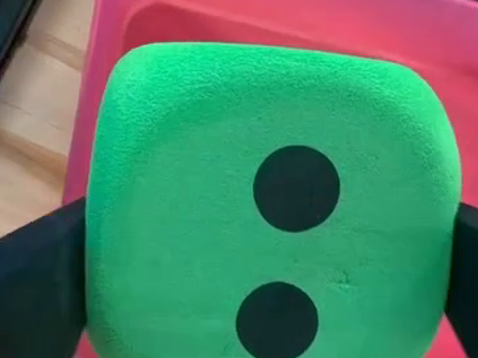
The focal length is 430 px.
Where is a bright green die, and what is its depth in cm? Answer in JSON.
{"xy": [274, 219], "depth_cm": 8.3}
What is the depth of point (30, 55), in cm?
17.9
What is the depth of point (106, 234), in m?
0.08
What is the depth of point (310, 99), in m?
0.08
